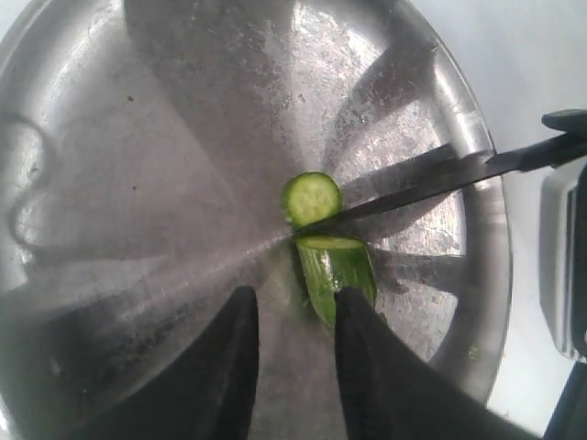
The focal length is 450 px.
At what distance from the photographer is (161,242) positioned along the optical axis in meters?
0.161

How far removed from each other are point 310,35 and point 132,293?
5.62 inches

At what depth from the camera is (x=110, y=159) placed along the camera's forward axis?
156mm

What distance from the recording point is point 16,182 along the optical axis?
0.139 metres

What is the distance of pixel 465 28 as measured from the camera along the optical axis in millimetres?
300

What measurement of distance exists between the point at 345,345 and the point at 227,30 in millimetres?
143

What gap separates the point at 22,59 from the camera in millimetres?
144

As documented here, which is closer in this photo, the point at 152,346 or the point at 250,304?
the point at 250,304

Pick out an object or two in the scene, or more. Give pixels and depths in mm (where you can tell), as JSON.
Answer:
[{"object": "knife", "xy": [432, 181]}, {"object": "green vegetable", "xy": [337, 273], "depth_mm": 162}]

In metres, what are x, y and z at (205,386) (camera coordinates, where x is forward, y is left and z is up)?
(0.073, 0.014, -0.030)

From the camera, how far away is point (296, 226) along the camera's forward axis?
0.193 metres

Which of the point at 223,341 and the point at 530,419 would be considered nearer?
the point at 223,341

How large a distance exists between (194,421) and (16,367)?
0.095 meters

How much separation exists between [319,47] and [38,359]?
0.173 meters

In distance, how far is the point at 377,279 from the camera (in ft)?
0.705

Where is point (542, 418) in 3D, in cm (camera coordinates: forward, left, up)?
(27.4, -15.1, -13.2)

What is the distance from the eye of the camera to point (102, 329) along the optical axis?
0.146 m

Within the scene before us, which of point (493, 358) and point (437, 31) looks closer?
point (493, 358)
